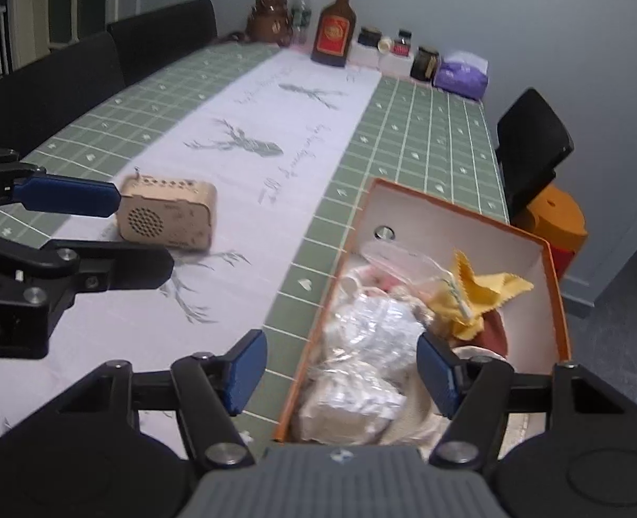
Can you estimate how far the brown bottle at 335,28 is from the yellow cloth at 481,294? That's roughly 87 centimetres.
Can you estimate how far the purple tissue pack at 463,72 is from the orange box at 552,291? That's roughly 86 centimetres.
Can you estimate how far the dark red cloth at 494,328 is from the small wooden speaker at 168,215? That's roughly 35 centimetres.
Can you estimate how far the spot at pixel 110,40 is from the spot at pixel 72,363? That's roughly 68 centimetres.
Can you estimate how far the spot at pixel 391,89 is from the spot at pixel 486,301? That's roughly 77 centimetres.
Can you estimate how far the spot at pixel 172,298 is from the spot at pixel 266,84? That's roughly 60 centimetres.
